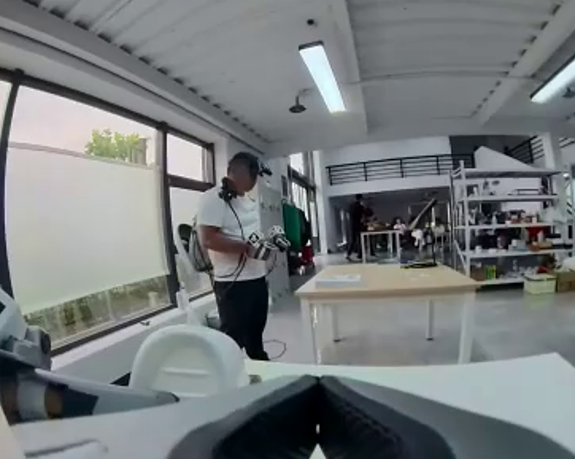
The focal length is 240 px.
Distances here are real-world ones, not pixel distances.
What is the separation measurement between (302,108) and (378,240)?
10.505 ft

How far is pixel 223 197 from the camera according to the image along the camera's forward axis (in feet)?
4.697

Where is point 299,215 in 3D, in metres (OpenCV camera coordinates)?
(0.227, -0.281, 4.667)

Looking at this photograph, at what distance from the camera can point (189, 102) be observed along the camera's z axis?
262.4 centimetres

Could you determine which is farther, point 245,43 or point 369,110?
point 369,110

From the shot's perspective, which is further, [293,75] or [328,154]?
[328,154]

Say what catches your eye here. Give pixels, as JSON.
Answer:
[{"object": "wooden table", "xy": [386, 281]}, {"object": "soap dish", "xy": [188, 362]}]

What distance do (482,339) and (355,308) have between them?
5.175 feet

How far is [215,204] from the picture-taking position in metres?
1.408

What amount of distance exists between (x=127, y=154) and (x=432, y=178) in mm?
5197

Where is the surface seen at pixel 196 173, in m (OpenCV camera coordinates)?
(-1.310, -0.807, 3.393)

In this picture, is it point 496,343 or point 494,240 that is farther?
point 494,240

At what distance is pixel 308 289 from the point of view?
1306 mm

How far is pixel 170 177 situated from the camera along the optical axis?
9.319ft

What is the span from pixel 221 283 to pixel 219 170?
2482mm

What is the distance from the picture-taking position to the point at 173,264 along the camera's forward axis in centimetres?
270.3

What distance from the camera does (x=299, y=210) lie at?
4.652 m

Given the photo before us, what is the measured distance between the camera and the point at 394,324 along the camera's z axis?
2.252 metres
